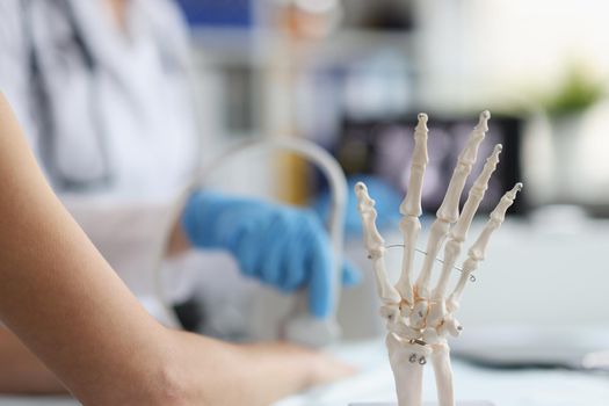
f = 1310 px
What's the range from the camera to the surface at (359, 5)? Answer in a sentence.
From where the picture was taken, the surface at (359, 5) is about 3.26m away.
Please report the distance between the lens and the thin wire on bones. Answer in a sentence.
The scene depth at the thin wire on bones is 0.95m.
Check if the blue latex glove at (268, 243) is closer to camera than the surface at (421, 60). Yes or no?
yes
